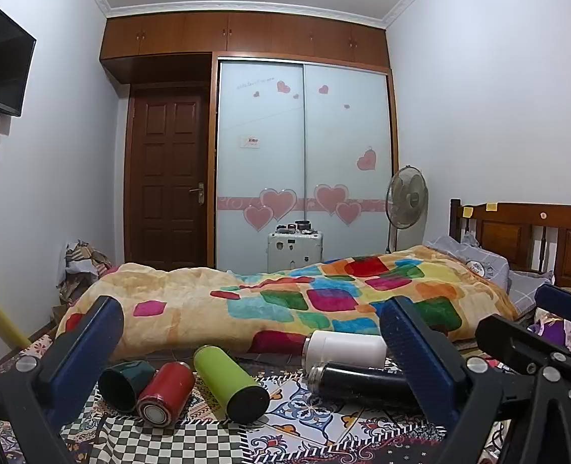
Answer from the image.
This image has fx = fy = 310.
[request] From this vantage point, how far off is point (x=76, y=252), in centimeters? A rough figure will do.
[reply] 170
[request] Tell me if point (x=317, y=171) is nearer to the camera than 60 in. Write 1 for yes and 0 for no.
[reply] 0
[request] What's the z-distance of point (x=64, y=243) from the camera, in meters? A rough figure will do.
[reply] 1.71
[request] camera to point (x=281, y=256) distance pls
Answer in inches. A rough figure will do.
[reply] 80
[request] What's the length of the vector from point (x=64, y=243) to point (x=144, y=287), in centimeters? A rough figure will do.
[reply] 131
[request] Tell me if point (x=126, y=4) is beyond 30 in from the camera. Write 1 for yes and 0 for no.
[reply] 1
